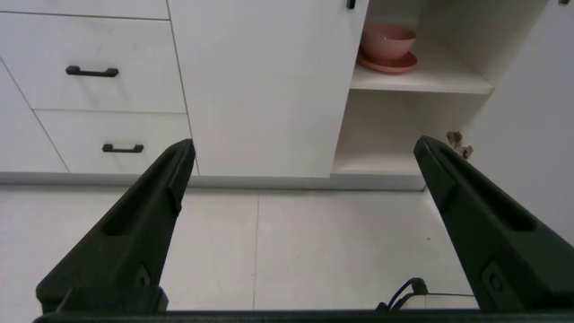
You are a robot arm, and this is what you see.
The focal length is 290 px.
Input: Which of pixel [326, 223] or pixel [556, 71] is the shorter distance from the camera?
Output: pixel [556, 71]
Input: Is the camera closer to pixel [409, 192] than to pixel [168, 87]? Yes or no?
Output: No
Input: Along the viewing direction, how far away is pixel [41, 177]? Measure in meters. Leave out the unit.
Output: 0.916
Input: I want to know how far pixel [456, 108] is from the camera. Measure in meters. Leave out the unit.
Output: 0.866
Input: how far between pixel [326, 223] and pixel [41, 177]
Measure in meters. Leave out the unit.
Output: 0.891
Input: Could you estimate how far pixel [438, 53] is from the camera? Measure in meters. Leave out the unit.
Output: 0.872
